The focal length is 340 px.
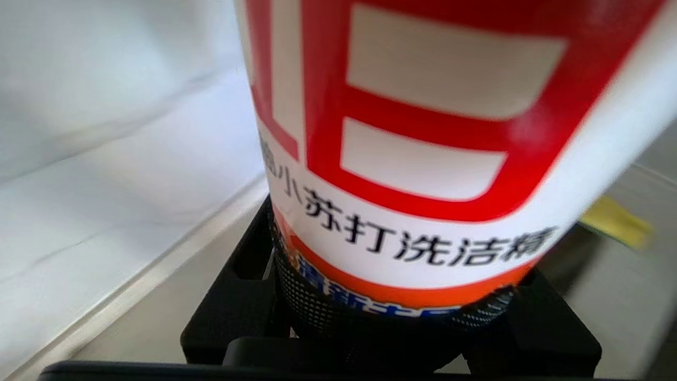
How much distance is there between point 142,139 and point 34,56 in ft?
0.435

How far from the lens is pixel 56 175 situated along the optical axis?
0.380 metres

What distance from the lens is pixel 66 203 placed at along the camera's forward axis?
1.328 feet

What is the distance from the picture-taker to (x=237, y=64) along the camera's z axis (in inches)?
18.52

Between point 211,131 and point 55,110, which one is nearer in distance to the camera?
point 55,110

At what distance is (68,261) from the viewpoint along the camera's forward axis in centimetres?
44.5

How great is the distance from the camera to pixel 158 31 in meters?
0.379

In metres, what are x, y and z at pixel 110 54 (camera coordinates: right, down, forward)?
(-0.239, -0.148, 0.358)

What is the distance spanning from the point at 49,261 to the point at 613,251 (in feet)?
2.646

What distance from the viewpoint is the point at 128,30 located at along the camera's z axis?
14.10 inches

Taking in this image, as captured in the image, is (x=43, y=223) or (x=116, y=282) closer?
(x=43, y=223)

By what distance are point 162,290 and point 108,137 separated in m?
0.292

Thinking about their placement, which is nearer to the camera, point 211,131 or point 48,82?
point 48,82

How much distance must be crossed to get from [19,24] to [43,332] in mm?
403

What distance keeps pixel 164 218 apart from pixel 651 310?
72.2 cm

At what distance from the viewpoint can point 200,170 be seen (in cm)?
51.9

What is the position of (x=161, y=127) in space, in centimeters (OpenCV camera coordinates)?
(-22.7, -8.8, 43.9)

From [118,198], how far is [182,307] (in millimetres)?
212

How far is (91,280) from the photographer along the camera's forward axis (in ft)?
1.588

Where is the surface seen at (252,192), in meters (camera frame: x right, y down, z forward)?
(-0.157, -0.006, 0.622)

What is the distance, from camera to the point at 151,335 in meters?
0.538
